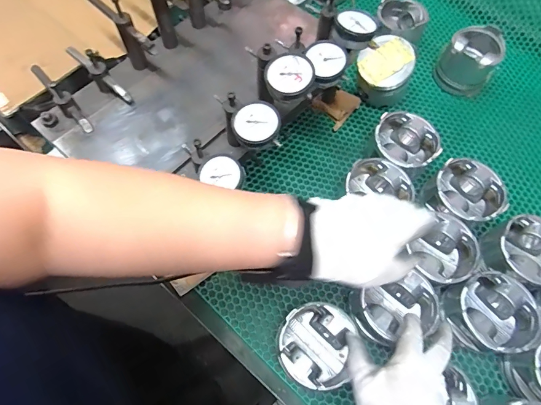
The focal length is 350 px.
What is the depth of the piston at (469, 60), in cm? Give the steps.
Edge pixels: (493, 25), (446, 92)
True span: about 15.4 cm
Span in the image = sqrt((493 - 446)^2 + (92 - 25)^2) = 82 px
Depth = focal length * true span / span in the image = 350 * 15.4 / 82 = 65.7 cm
